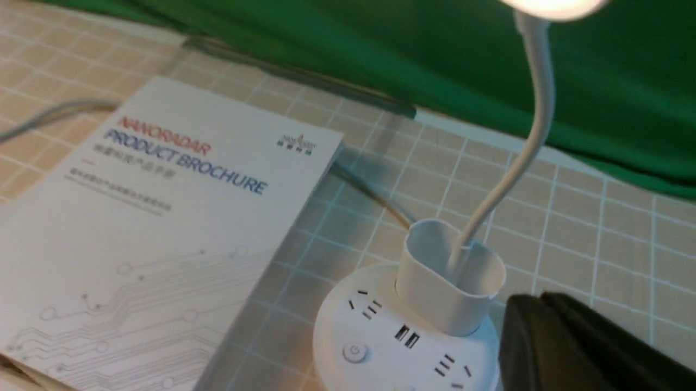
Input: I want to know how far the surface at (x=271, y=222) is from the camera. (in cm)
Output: 38.7 cm
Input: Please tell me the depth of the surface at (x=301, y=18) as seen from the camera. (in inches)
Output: 19.9 in
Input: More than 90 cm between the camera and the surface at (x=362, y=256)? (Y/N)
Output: N
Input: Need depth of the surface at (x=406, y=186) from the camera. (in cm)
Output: 46.8 cm
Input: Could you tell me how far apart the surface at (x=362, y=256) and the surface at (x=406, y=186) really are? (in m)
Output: 0.089 m
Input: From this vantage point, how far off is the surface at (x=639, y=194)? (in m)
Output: 0.482 m
